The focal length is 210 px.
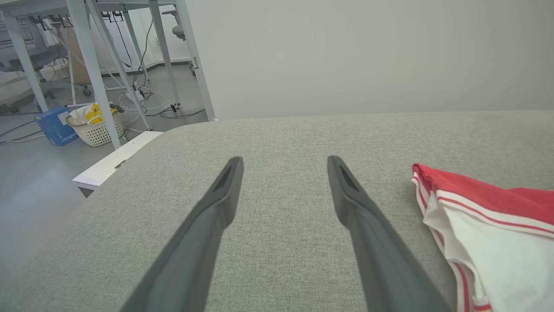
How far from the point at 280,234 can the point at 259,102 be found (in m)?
0.56

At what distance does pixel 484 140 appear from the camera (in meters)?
0.32

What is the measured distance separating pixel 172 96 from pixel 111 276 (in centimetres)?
190.8

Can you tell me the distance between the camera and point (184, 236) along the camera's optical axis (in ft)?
0.21

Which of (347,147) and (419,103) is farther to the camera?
(419,103)

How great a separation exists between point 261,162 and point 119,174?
261 mm

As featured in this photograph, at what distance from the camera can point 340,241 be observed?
0.21m

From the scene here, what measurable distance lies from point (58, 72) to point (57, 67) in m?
0.06

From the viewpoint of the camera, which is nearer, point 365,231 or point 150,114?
point 365,231

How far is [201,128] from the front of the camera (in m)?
0.47

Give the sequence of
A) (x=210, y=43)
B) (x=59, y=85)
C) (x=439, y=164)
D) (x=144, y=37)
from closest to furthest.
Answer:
1. (x=439, y=164)
2. (x=210, y=43)
3. (x=59, y=85)
4. (x=144, y=37)

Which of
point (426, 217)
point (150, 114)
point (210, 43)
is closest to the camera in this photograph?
point (426, 217)

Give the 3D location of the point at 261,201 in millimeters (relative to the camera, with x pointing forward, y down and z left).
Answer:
(259, 67, 19)

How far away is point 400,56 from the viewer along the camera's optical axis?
57.8 cm

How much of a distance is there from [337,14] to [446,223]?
547mm

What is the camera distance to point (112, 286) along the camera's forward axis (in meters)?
0.20

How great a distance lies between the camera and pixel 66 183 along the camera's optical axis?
1.05 meters

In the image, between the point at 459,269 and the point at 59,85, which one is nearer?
the point at 459,269

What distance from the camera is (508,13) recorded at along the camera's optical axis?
0.49 metres

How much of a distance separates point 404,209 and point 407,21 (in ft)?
1.74

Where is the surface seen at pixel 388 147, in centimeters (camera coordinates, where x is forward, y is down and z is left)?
(32.2, 0.1, -17.1)

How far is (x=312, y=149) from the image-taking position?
33.7 cm

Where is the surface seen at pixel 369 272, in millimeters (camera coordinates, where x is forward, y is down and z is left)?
(61, 37, -27)
